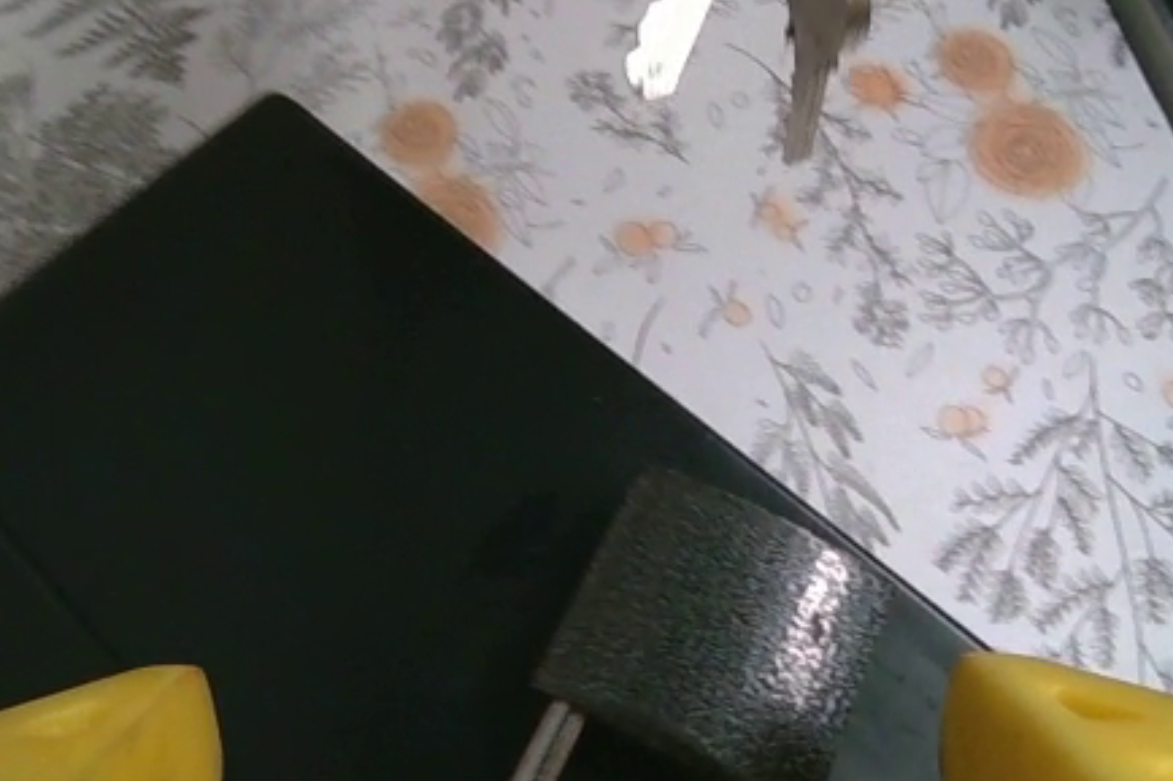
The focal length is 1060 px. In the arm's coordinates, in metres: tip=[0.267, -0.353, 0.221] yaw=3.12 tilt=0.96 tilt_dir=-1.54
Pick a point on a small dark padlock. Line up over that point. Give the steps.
Small dark padlock: pixel (720, 631)
Going straight down, the gripper lands at: (586, 728)
Error right in the image ≈ 0.014 m
Error up in the image ≈ 0.009 m
Image right, in the arm's axes = (cos(yaw), sin(yaw)) = (cos(3.12), sin(3.12)) = (-1.000, 0.022)
Image up, in the arm's axes = (-sin(yaw), cos(yaw)) = (-0.022, -1.000)
Move = error right × image right + error up × image up = 0.014 × (-1.000, 0.022) + 0.009 × (-0.022, -1.000) = (-0.014, -0.009) m
New position = tip + move = (0.267, -0.353) + (-0.014, -0.009) = (0.253, -0.362) m
Length of the move = √((-0.014)² + (-0.009)²) = 0.017 m
Already lined up (within 0.02 m)? 0.017 < 0.02, so yes
